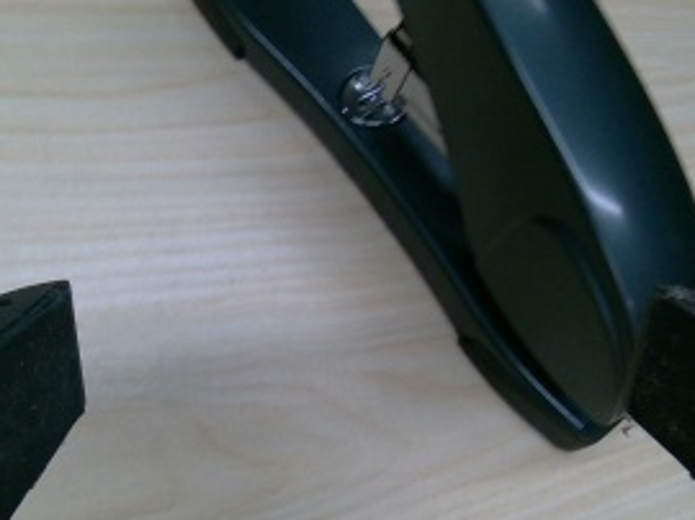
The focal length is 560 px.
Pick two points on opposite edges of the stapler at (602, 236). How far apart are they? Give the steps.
True size ~ 8.1 cm
Endpoints: (460, 347), (684, 173)
Size in pixels = sqrt((684 - 460)**2 + (347 - 173)**2) = 284 px
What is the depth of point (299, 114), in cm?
20.2
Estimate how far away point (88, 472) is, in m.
0.153
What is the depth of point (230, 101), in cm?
20.0
